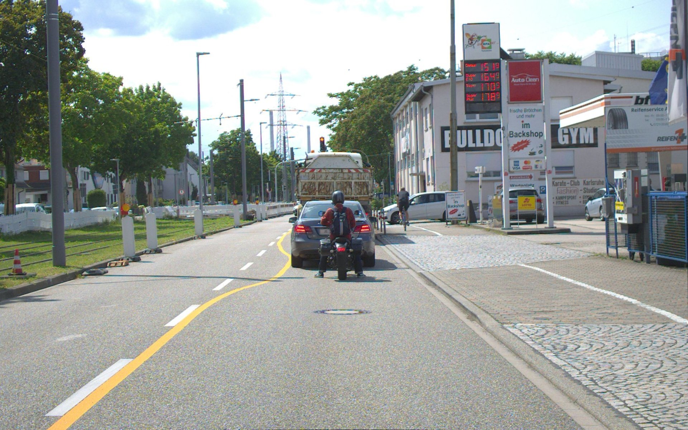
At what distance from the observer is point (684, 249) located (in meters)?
22.8

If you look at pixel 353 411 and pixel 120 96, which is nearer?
pixel 353 411

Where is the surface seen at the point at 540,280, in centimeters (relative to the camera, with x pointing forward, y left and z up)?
(2087, -337, -117)

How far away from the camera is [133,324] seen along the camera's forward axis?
1492 centimetres

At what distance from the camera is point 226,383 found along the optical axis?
9.97 metres

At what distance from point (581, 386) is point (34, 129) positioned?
56.0 m

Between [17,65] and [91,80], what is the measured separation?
1987 cm

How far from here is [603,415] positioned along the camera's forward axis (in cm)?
836

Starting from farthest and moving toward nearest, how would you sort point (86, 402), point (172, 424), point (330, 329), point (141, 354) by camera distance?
point (330, 329)
point (141, 354)
point (86, 402)
point (172, 424)

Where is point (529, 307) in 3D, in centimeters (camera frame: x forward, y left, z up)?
(1589, -243, -124)

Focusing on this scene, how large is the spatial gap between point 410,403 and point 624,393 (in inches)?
62.7

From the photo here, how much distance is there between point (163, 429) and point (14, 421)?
108 cm

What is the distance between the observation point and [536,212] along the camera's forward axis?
5274cm

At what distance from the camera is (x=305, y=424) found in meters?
8.11

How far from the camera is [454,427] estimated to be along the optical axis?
26.3ft

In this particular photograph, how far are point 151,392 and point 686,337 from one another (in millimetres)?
5649

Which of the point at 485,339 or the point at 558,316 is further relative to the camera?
the point at 558,316

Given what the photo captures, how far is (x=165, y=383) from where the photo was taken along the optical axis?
9.91 metres

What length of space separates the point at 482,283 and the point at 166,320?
6.99m

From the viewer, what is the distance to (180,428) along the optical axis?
26.4 ft

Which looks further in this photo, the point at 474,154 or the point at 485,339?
the point at 474,154

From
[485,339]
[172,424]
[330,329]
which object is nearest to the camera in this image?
[172,424]

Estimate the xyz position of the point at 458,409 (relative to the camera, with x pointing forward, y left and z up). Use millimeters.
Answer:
(8763, -834, -1406)
